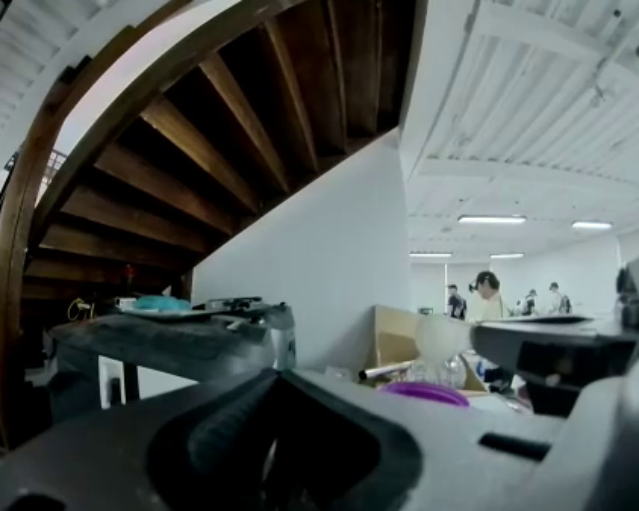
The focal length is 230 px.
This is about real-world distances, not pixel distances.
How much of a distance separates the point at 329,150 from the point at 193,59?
48.22 inches

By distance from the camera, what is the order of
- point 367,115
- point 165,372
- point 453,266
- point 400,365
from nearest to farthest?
point 165,372 → point 400,365 → point 367,115 → point 453,266

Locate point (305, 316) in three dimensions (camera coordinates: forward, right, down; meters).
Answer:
(1.634, -0.098, 0.449)

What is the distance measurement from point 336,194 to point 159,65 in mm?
1389

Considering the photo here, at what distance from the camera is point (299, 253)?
1696 mm

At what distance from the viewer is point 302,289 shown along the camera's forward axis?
5.460ft

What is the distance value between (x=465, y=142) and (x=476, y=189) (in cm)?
115.6

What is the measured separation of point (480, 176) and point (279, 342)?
264.8 cm

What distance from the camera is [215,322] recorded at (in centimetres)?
59.8

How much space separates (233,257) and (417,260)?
5.48 m

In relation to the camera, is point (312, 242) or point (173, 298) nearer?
point (173, 298)

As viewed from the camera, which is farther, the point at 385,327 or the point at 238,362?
the point at 385,327

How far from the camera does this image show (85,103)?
58.5 centimetres

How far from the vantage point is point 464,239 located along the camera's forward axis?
15.397 feet

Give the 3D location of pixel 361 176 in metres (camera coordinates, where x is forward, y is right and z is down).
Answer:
(1.749, 0.335, -0.618)

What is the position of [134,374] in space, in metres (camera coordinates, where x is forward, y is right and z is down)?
(0.344, -0.374, 0.253)

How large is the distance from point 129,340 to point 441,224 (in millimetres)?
4656

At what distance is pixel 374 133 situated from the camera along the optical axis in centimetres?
167.4

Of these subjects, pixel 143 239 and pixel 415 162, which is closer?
pixel 143 239

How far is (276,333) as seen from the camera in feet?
3.66

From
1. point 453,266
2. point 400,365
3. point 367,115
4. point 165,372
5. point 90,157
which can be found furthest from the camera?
point 453,266

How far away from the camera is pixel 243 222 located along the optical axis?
5.621 feet

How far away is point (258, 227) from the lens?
5.690 feet
